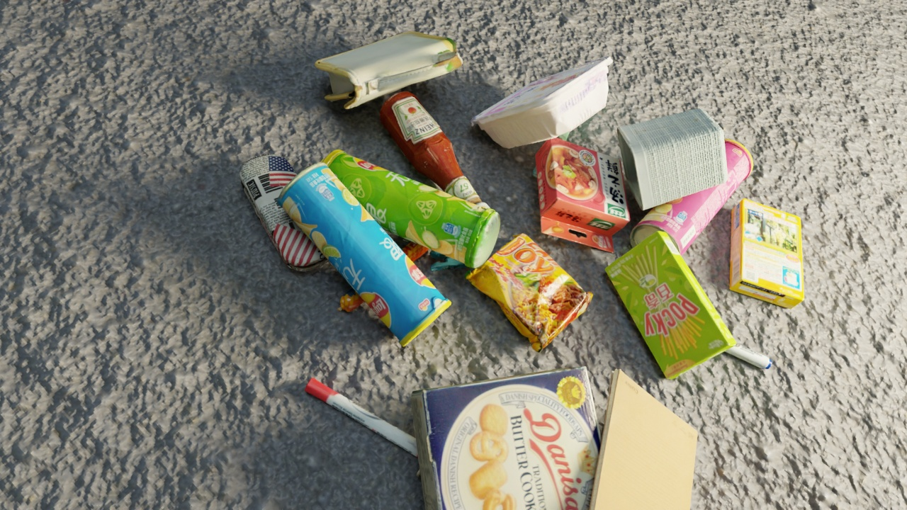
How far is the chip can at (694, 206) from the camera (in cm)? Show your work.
Edges: (730, 139), (632, 247)
Physical span across the view ~ 19.5 cm
Span in the image = sqrt((730 - 632)**2 + (247 - 139)**2) = 146 px
Focal length ~ 650 px
Distance from the camera = focal length * physical span / span in the image = 650 * 19.5 / 146 = 86.8 cm
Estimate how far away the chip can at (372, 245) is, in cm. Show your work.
Edges: (293, 178), (428, 326)
Physical span across the view ~ 21.8 cm
Span in the image = sqrt((428 - 293)**2 + (326 - 178)**2) = 200 px
Distance from the camera = focal length * physical span / span in the image = 650 * 21.8 / 200 = 70.8 cm
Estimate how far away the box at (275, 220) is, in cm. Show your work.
Edges: (261, 155), (300, 271)
Physical span across the view ~ 14.5 cm
Span in the image = sqrt((300 - 261)**2 + (271 - 155)**2) = 122 px
Distance from the camera = focal length * physical span / span in the image = 650 * 14.5 / 122 = 77.3 cm
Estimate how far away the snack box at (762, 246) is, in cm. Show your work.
Edges: (766, 205), (767, 302)
Physical span across the view ~ 13.0 cm
Span in the image = sqrt((767 - 766)**2 + (302 - 205)**2) = 97 px
Distance from the camera = focal length * physical span / span in the image = 650 * 13.0 / 97 = 87.1 cm
